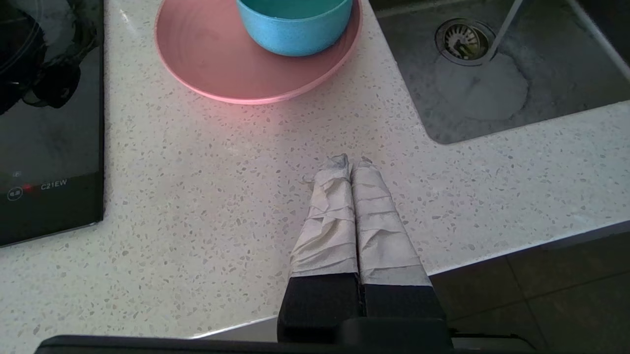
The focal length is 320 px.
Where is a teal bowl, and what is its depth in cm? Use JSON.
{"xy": [296, 27], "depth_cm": 26.8}
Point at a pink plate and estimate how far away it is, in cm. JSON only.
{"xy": [215, 59], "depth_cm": 31.6}
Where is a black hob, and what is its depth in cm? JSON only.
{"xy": [51, 28], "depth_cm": 34.0}
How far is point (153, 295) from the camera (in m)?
0.251
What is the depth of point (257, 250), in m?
0.260
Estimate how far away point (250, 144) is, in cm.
29.2
